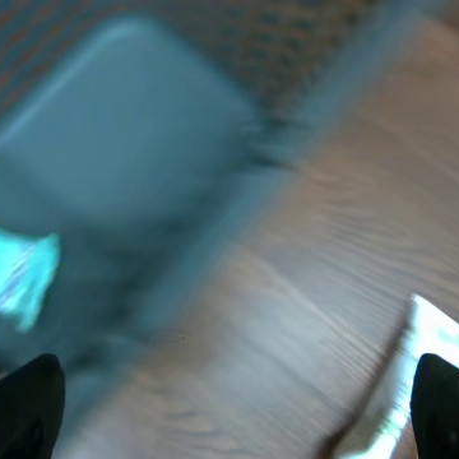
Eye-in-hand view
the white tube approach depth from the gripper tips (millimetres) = 261
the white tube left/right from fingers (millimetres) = right 210
